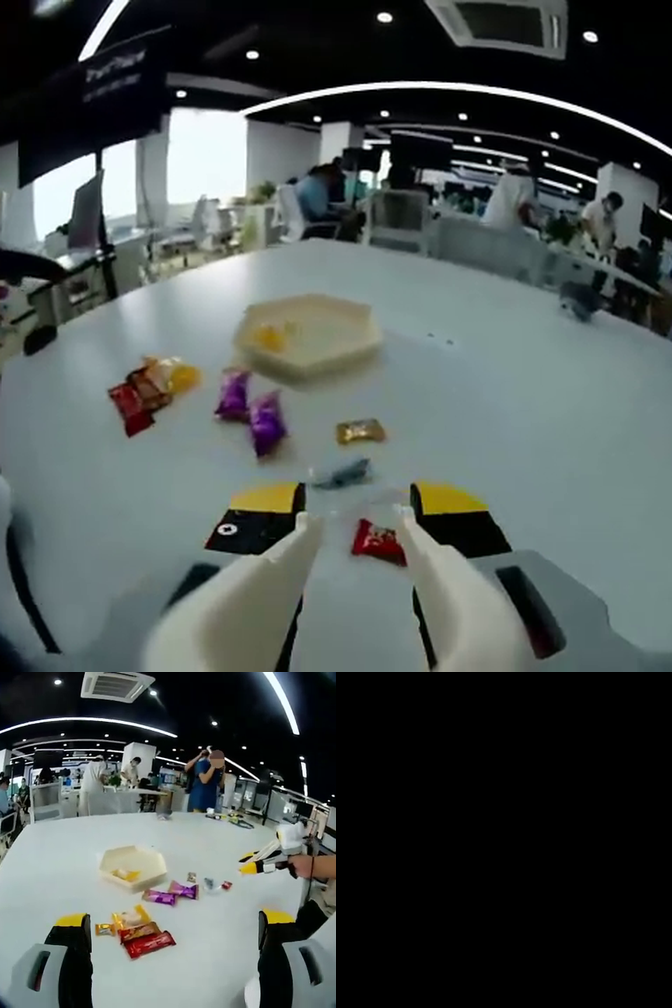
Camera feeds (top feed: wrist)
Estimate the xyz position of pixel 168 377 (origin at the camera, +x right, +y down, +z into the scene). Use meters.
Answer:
(-0.202, 0.047, 0.315)

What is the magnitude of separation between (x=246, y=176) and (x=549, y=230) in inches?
204.71

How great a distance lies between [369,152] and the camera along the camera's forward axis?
3357 millimetres

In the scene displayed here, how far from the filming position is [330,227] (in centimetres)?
233.1

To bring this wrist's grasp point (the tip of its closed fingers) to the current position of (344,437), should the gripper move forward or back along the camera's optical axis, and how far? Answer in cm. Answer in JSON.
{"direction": "forward", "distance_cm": 14.3}

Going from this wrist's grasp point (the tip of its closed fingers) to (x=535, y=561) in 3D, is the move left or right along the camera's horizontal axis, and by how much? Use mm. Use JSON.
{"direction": "right", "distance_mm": 26}

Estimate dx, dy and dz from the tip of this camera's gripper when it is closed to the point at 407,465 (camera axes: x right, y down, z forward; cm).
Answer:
(4.1, 5.4, 11.4)

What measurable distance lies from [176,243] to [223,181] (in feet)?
8.71

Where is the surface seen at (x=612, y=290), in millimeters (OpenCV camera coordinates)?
(3600, -656, 2598)

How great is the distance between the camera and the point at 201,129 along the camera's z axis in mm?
3871

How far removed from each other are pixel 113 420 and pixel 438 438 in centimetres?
35.7

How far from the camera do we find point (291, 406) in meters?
0.31

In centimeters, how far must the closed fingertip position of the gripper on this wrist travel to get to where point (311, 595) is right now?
11.5

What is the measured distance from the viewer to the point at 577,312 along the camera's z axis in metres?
0.56

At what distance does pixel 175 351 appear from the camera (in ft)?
1.29

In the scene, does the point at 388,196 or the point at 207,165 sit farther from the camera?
the point at 207,165

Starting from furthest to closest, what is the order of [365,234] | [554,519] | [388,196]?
[365,234] → [388,196] → [554,519]

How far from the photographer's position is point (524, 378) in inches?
13.92

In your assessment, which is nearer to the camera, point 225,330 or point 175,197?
point 225,330

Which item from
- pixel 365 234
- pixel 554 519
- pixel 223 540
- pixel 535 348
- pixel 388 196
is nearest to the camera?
pixel 223 540

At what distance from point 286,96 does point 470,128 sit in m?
3.41

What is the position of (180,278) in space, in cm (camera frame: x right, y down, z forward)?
(-42.8, -16.0, 72.2)

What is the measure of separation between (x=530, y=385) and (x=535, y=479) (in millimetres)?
169

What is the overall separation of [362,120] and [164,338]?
6.62 meters

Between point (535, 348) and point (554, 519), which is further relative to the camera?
point (535, 348)

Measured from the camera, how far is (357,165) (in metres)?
3.49

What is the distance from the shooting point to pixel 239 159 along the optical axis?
15.682 ft
